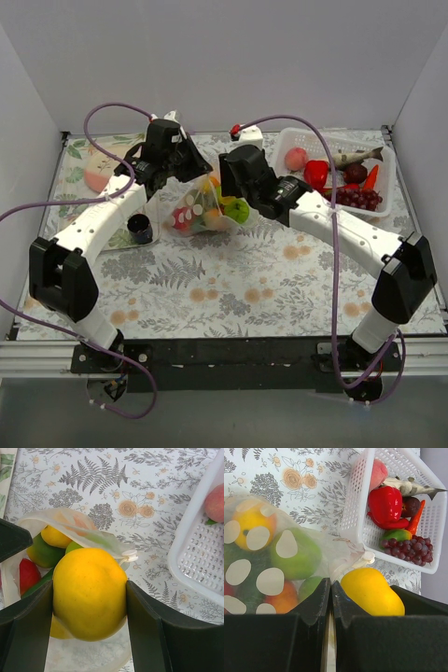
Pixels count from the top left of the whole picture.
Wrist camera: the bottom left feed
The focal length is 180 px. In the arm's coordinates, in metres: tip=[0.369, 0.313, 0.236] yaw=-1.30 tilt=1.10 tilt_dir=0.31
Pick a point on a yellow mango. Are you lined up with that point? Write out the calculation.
Yellow mango: pixel (89, 597)
Spot straight below the gripper: (90, 585)
Error right in the image ≈ 0.001 m
Error up in the image ≈ -0.010 m
Image right, in the arm's axes = (cos(yaw), sin(yaw)) = (cos(-1.30), sin(-1.30)) = (0.267, -0.964)
Image up, in the arm's axes = (-sin(yaw), cos(yaw)) = (0.964, 0.267)
Move = error right × image right + error up × image up = 0.001 × (0.267, -0.964) + (-0.010) × (0.964, 0.267) = (-0.009, -0.004) m
New position = tip + move = (0.369, 0.313) + (-0.009, -0.004) = (0.360, 0.309) m
Distance to move = √((-0.009)² + (-0.004)²) = 0.010 m
Lined up (within 0.02 m)? 0.010 < 0.02, so yes
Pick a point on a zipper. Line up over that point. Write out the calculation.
Zipper: pixel (130, 556)
Spot straight below the gripper: (90, 585)
Error right in the image ≈ 0.037 m
Error up in the image ≈ 0.031 m
Image right, in the arm's axes = (cos(yaw), sin(yaw)) = (cos(-1.30), sin(-1.30)) = (0.267, -0.964)
Image up, in the arm's axes = (-sin(yaw), cos(yaw)) = (0.964, 0.267)
Move = error right × image right + error up × image up = 0.037 × (0.267, -0.964) + 0.031 × (0.964, 0.267) = (0.040, -0.027) m
New position = tip + move = (0.369, 0.313) + (0.040, -0.027) = (0.409, 0.286) m
Distance to move = √(0.040² + (-0.027)²) = 0.048 m
Lined up before moving (within 0.02 m)? 0.048 ≥ 0.02, so no
